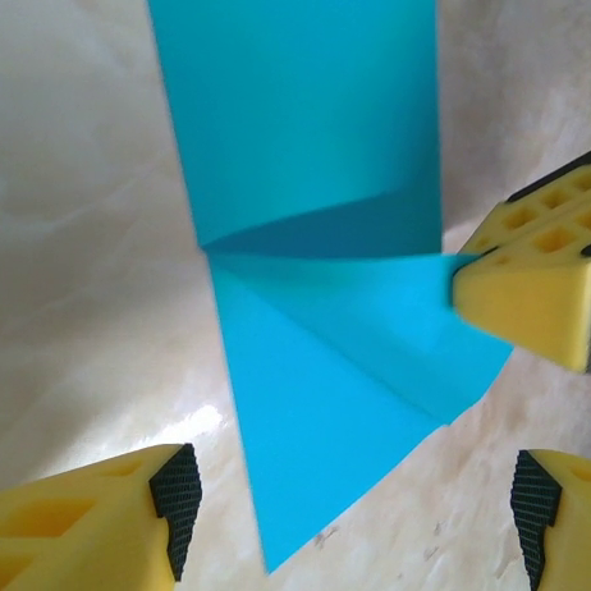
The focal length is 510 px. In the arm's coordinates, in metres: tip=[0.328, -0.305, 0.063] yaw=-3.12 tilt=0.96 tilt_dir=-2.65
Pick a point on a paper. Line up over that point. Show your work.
Paper: pixel (310, 156)
Going straight down, the gripper lands at: (204, 417)
Gap right in the image ≈ 0.035 m
Gap up in the image ≈ 0.068 m
Image right, in the arm's axes = (cos(yaw), sin(yaw)) = (cos(-3.12), sin(-3.12)) = (-1.000, -0.022)
Image up, in the arm's axes = (-sin(yaw), cos(yaw)) = (0.022, -1.000)
Move = gap right × image right + gap up × image up = 0.035 × (-1.000, -0.022) + 0.068 × (0.022, -1.000) = (-0.034, -0.069) m
Target = tip + move = (0.328, -0.305) + (-0.034, -0.069) = (0.294, -0.374) m
Distance to move = √((-0.034)² + (-0.069)²) = 0.077 m
Lined up before the move (within 0.02 m)? 0.077 ≥ 0.02, so no
